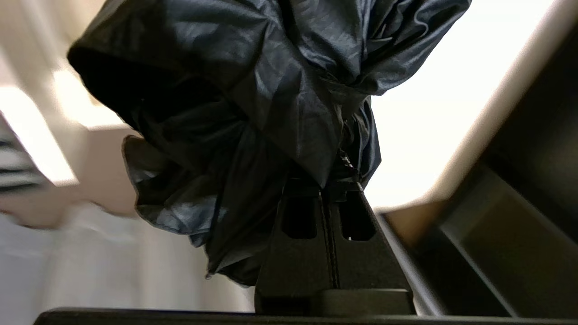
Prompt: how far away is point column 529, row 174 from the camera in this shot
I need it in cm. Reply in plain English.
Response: Point column 529, row 174 sits 42.3 cm from the camera.

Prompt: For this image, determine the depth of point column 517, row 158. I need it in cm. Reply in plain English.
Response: In camera coordinates, point column 517, row 158 has a depth of 43.5 cm.

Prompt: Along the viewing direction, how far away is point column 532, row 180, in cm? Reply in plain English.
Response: In camera coordinates, point column 532, row 180 has a depth of 41.8 cm.

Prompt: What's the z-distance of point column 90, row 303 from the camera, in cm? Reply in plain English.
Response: Measured from the camera, point column 90, row 303 is 55.5 cm away.

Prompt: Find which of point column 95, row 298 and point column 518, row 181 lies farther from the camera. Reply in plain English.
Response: Of point column 95, row 298 and point column 518, row 181, the one with the larger depth is point column 95, row 298.

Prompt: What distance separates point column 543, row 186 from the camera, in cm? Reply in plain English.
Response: Point column 543, row 186 appears at a camera distance of 40.7 cm.

